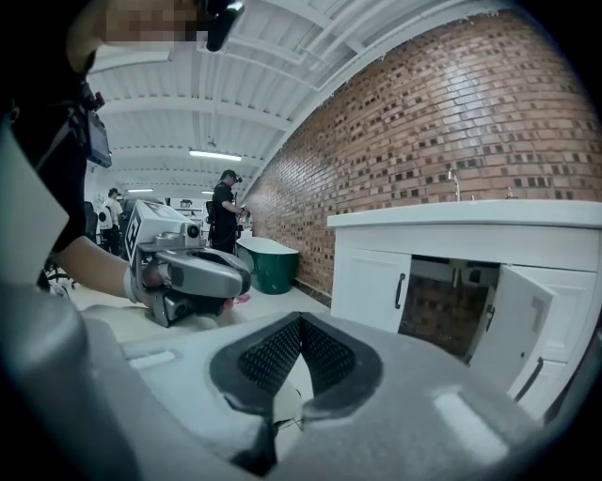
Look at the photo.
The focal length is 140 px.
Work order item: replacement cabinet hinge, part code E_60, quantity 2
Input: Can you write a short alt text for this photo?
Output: Fisheye view past a gripper's jaws toward a white cabinet with an open door, with people working nearby.
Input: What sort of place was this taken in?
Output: A large indoor workspace
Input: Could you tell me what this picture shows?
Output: A wide-angle view over grey gripper jaws shows a person holding another gripper device on the left, a white cabinet on the right, and a green tub and more people in the background.
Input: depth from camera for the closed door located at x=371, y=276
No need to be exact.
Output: Roughly 0.5 metres from the viewpoint.
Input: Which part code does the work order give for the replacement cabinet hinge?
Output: The work order gives the part code E_60.
